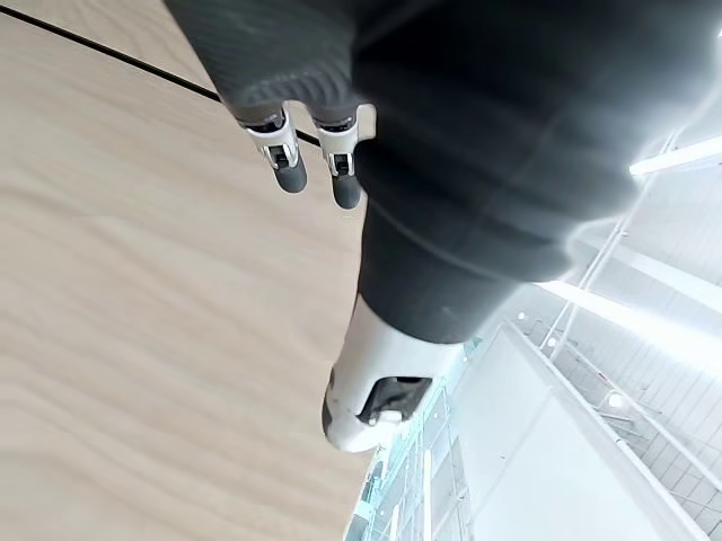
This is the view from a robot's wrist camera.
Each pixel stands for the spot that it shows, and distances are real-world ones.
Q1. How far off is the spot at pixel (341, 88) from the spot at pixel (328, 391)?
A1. ~8.8 cm

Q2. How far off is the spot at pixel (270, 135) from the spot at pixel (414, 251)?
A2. ~11.9 cm

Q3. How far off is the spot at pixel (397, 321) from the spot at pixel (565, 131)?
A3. ~4.2 cm

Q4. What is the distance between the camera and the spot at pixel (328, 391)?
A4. Close to 10.1 cm.

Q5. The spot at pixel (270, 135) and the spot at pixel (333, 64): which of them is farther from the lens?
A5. The spot at pixel (270, 135) is the farther one.

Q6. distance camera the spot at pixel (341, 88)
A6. Roughly 10.3 cm from the viewpoint.

